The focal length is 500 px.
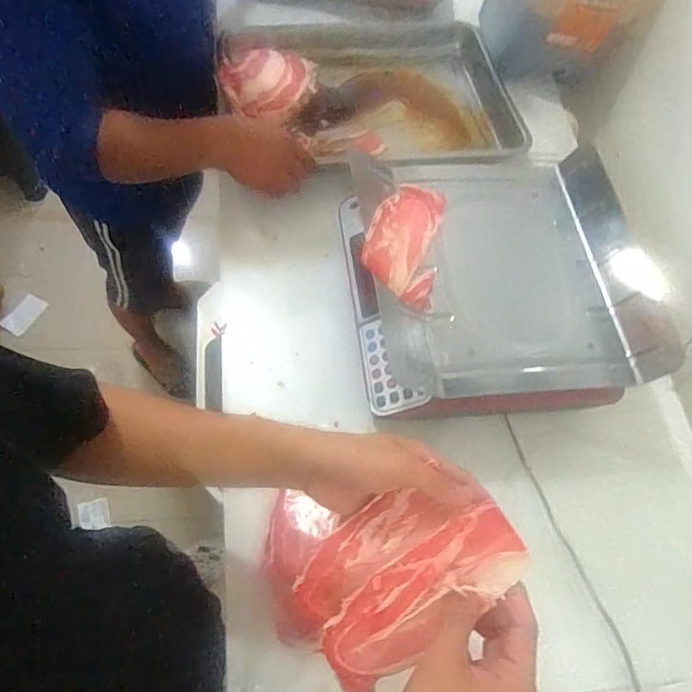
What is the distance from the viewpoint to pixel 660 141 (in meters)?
1.013

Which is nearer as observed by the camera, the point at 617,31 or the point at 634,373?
the point at 634,373

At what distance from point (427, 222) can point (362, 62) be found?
501 millimetres

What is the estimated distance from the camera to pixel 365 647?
379 mm

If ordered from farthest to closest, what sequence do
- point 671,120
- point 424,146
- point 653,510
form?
point 671,120, point 424,146, point 653,510

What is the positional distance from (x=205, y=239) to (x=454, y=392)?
51.33 inches

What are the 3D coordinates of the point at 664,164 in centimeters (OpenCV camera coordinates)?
(59.7, -33.7, 102.0)

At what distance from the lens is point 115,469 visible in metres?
0.440

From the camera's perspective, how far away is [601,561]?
636mm

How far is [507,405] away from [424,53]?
0.740m

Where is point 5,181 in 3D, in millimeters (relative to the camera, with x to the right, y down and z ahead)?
(-1261, -602, 1822)

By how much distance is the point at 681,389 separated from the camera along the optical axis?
0.774 metres

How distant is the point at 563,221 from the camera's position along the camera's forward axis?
2.369 ft

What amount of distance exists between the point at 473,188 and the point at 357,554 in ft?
1.764

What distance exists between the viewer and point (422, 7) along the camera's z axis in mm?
1049

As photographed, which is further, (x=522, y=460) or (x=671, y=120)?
(x=671, y=120)

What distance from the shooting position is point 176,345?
1.603m

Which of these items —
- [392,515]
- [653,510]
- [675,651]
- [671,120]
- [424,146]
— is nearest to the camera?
[392,515]

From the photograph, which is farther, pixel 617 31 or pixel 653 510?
pixel 617 31

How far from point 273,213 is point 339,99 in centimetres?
26.6

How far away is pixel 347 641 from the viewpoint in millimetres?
380

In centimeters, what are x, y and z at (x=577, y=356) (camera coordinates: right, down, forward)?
(27.5, 1.5, 62.2)

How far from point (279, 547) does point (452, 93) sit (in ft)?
2.815
